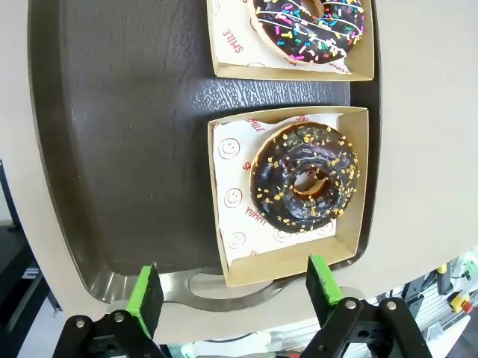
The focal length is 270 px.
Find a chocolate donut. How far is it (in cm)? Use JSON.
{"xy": [309, 147], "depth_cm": 19.6}
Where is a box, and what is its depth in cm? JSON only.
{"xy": [287, 261], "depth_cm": 24.6}
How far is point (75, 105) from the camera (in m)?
0.188
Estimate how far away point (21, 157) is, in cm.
19.3
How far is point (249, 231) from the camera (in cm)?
24.4
